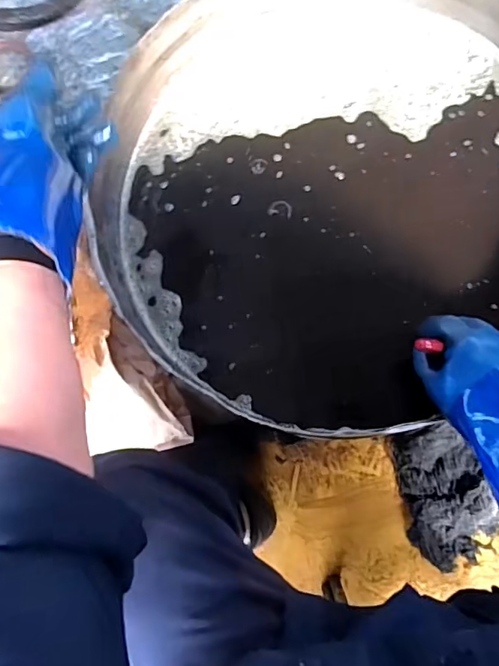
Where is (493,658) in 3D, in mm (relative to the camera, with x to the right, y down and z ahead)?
(137, 182, 279)

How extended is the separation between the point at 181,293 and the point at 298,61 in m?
0.325

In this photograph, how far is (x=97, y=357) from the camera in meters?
0.653

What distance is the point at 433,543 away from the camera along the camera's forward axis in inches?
30.72

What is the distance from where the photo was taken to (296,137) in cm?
63.9

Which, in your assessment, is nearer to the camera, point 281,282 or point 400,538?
point 281,282

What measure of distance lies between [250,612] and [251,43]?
24.67 inches

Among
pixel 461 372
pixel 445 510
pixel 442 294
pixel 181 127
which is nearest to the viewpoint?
pixel 461 372

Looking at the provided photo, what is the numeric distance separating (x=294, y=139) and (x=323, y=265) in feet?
0.545

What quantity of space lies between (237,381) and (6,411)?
1.075ft

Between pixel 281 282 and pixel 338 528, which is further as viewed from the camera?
pixel 338 528

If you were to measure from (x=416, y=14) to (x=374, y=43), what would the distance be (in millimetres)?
61

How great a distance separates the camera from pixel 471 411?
0.446 metres

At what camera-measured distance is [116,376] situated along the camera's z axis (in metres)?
0.653

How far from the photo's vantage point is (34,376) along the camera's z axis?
30.9 centimetres

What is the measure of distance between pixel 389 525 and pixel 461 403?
43.8cm

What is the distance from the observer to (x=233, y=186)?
63.1cm

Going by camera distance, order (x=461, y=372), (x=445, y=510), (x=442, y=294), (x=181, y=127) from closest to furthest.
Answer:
(x=461, y=372), (x=442, y=294), (x=181, y=127), (x=445, y=510)

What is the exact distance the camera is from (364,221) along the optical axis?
610 millimetres

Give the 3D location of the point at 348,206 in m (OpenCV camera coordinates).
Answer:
(0.122, -0.152, 0.617)

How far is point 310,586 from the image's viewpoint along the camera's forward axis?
806 millimetres

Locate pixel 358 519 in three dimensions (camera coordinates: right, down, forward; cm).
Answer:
(18.0, 30.5, 82.4)
